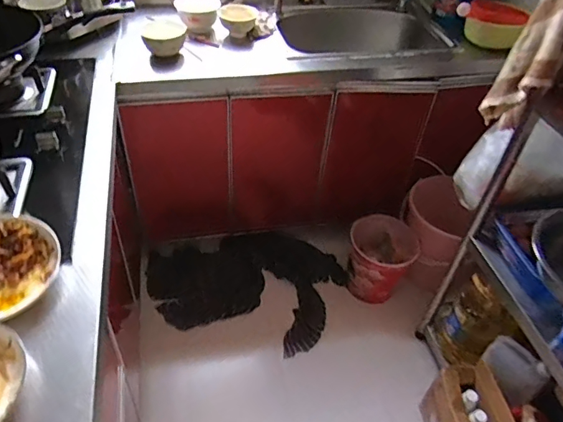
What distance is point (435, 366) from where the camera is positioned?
1.51 meters

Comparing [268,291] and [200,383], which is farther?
[268,291]

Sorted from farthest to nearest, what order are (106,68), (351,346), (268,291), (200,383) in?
(268,291)
(351,346)
(200,383)
(106,68)

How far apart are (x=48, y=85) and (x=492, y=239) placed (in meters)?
1.23

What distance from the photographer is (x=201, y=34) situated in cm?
148.4

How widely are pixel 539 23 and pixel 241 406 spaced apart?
48.43 inches

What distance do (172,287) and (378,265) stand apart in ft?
2.46

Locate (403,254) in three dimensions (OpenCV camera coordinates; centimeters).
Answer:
(43.4, 15.7, 168.8)

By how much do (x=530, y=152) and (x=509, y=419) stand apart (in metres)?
0.67

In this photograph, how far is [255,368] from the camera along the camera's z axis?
148.4 centimetres

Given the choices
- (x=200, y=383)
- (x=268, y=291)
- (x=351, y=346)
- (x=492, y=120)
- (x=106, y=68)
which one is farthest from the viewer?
(x=268, y=291)

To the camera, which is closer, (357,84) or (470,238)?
(470,238)

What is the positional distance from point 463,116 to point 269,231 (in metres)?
0.83

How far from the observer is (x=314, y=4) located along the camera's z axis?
1.79 meters

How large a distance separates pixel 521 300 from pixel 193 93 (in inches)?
41.49

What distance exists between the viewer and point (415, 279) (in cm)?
179.7

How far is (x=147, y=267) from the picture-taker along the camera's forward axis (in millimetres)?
1740

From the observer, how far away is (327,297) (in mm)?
1744

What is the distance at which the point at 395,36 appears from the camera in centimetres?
167.9

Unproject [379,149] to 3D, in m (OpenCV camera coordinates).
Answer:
(0.392, -0.245, 1.904)

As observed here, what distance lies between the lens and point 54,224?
3.253 ft

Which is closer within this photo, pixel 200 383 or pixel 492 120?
pixel 492 120

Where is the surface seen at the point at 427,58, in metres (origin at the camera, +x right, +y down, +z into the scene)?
(0.474, -0.496, 1.559)
